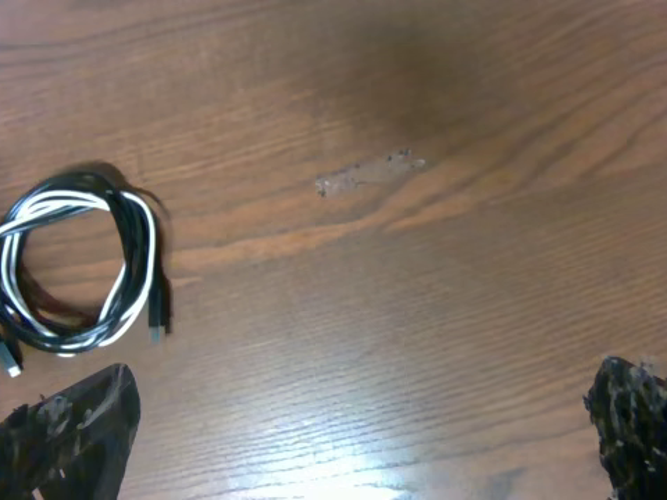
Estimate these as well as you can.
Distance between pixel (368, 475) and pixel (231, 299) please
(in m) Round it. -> That's roughly 0.16 m.
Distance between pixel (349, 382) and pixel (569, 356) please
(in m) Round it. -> That's roughly 0.15 m.
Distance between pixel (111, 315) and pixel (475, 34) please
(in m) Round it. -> That's roughly 0.33 m.
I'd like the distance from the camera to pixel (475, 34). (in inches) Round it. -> Looks like 13 in.
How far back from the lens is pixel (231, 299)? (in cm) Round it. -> About 33 cm.
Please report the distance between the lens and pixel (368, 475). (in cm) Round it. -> Around 31 cm.
